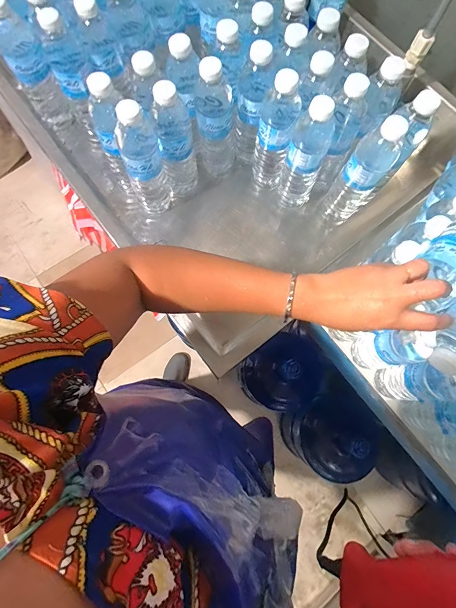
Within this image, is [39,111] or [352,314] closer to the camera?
[352,314]

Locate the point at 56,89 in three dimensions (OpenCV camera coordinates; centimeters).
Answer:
(-31.7, -39.8, 59.6)

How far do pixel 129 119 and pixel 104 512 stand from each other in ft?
1.476

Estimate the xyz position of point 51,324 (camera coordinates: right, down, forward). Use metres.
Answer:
(-0.134, 0.015, 0.243)

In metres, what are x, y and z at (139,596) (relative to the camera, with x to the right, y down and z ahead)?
(-0.051, 0.169, 0.185)

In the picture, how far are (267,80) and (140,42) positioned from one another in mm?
265

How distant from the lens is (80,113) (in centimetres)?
63.9

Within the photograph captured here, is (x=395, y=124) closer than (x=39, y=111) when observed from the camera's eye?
Yes

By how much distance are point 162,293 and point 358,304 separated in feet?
0.678

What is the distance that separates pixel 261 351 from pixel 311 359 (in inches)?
6.54

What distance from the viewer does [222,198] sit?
25.04 inches

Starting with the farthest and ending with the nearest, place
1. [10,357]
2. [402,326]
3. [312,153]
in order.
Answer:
1. [312,153]
2. [402,326]
3. [10,357]

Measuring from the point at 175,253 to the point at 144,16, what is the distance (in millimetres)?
495

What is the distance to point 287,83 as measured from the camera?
1.450ft

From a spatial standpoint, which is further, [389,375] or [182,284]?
[389,375]

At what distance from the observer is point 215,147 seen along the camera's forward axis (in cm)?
60.8

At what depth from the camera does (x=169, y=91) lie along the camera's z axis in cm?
44.6

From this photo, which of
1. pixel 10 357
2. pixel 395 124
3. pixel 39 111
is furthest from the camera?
pixel 39 111

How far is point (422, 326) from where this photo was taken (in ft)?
1.068

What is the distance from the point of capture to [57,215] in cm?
163.0

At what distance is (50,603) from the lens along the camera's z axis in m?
0.158

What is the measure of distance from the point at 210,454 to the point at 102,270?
0.684 ft

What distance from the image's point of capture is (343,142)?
508mm
